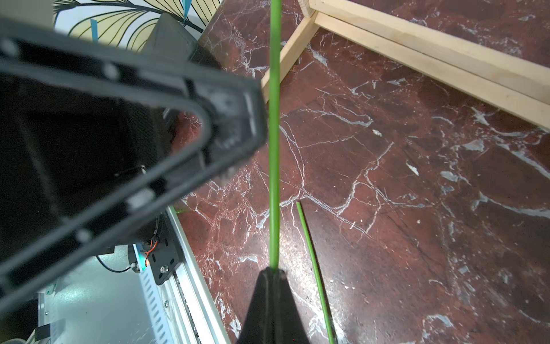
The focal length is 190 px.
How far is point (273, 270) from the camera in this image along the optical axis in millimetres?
91

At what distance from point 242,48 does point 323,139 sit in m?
0.236

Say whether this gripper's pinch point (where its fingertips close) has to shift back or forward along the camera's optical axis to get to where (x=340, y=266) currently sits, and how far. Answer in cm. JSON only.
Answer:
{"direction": "forward", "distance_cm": 11.4}

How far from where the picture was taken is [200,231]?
1.053 ft

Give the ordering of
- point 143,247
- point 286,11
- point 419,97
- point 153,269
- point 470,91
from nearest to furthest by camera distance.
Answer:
point 470,91
point 419,97
point 286,11
point 153,269
point 143,247

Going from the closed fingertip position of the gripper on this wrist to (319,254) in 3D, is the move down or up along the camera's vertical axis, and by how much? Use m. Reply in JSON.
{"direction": "down", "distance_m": 0.041}

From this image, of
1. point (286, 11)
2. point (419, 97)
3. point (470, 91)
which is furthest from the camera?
point (286, 11)

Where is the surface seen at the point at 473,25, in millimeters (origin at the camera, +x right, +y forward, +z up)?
(201, 191, 132)

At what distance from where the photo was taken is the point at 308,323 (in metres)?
0.214

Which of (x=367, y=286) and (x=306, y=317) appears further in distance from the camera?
(x=306, y=317)

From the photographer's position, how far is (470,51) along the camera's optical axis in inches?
5.96

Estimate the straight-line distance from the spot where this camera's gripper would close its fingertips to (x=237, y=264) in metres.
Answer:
0.200

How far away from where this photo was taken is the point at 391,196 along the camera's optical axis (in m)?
0.198

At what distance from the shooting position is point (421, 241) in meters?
0.180

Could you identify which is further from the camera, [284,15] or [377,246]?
[284,15]

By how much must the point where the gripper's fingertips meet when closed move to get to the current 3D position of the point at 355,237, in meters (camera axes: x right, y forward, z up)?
(0.091, 0.112, -0.018)

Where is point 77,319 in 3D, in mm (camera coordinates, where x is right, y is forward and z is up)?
(-447, 448, -325)

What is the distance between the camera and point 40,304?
0.555 metres

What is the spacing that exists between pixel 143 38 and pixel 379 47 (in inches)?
19.36

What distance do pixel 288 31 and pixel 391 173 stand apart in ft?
0.826

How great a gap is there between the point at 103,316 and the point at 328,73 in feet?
1.978

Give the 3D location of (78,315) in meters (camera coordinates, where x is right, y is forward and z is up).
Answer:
(-0.448, 0.451, -0.318)

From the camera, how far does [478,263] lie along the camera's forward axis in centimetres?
16.0

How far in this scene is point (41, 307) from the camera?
55.1 cm

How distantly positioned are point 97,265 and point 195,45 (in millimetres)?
507

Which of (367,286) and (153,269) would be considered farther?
(153,269)

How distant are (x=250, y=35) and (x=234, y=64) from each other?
5.5 cm
